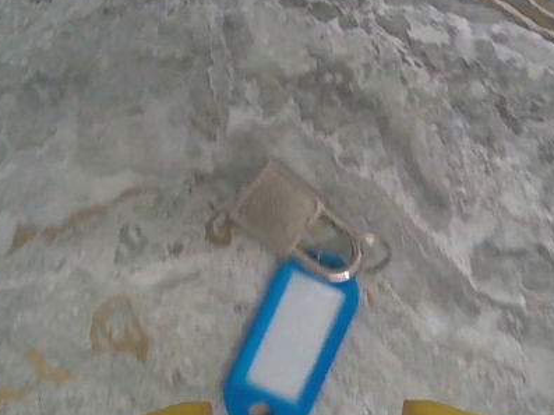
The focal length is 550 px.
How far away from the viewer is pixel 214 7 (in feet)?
0.444

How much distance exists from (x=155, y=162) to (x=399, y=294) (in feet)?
0.228

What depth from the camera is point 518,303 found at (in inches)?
5.62

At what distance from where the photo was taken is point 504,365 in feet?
0.467

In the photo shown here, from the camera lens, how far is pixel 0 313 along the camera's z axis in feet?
0.428

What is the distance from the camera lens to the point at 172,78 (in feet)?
0.441

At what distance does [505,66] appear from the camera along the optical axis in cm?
14.2

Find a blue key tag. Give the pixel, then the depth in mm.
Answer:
(292, 345), 136 mm

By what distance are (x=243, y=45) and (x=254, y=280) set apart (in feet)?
0.189

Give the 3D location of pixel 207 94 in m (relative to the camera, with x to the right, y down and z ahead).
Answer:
(-0.017, -0.027, 0.135)

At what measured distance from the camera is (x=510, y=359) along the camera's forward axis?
0.467 feet

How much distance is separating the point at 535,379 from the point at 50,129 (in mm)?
140

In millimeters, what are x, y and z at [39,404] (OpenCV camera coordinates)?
(-57, 47, 131)

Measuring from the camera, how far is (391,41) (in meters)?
0.139

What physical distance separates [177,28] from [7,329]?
8.2 centimetres
